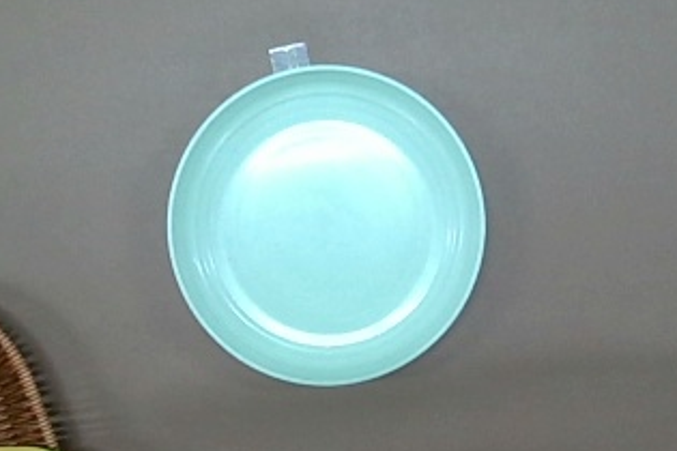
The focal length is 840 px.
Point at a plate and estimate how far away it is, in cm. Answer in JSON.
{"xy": [323, 198], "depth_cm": 53.3}
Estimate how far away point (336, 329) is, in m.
0.545
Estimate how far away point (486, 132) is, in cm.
52.6
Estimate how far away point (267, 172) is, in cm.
53.0
